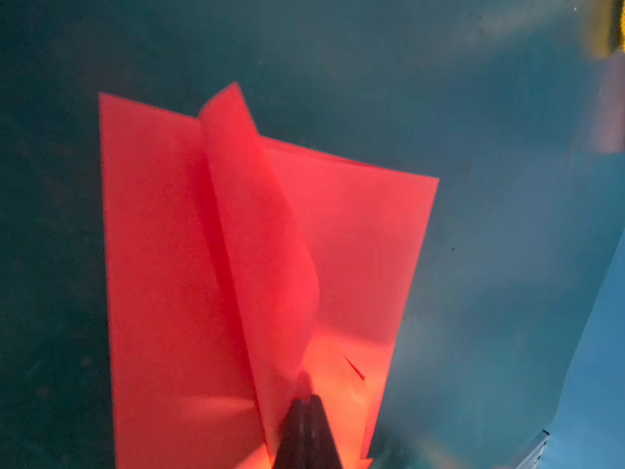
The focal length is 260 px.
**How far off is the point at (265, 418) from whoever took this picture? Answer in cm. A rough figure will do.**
~8cm.

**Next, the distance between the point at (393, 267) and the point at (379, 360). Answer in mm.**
~40mm.

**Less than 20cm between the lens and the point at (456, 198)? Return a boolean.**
True

